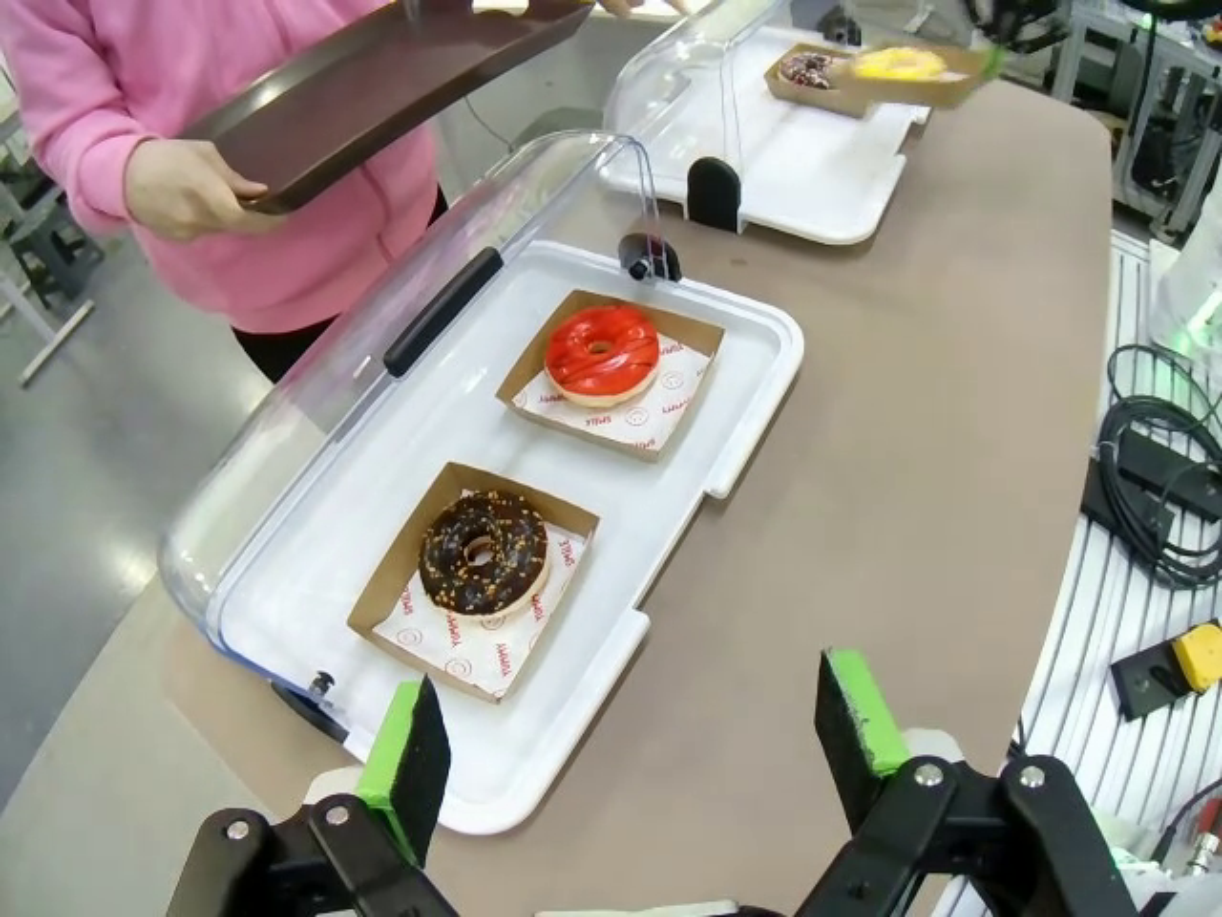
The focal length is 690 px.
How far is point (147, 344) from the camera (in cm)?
215.5
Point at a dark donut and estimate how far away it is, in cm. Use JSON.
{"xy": [493, 524], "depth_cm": 46.9}
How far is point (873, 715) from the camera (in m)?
0.109
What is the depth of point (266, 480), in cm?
33.5
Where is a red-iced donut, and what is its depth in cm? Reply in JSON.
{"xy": [604, 352], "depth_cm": 53.7}
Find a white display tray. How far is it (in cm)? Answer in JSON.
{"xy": [287, 597], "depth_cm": 49.6}
